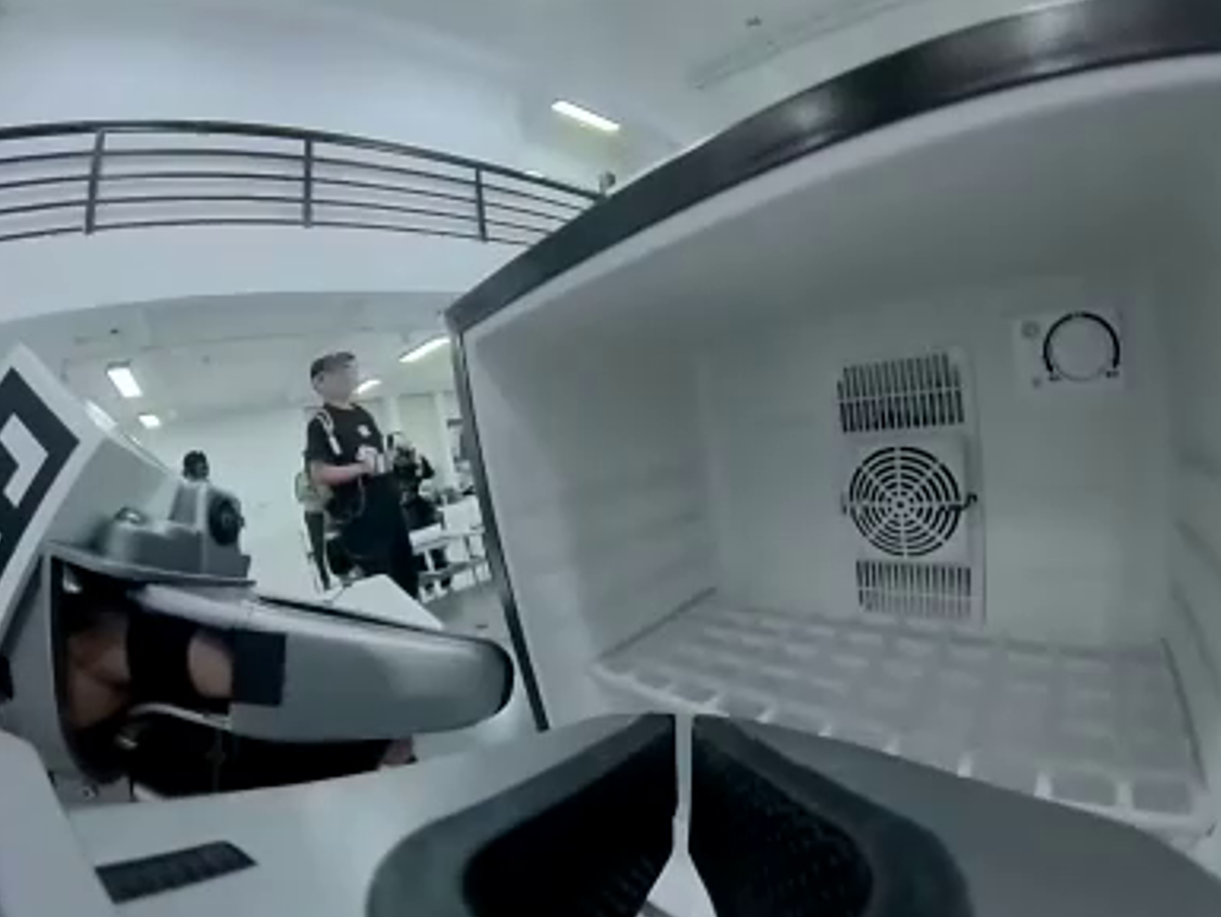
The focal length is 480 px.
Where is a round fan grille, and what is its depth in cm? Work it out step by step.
Pixel: (908, 499)
Edge pixels: (848, 502), (962, 502)
Size in the image = 962 - 848 = 114 px
Real size ≈ 8.0 cm
Distance = focal length * real size / size in the image = 480 * 8.0 / 114 = 33.7 cm
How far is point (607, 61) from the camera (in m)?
3.879
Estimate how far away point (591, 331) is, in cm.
29.1
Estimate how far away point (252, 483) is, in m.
3.919
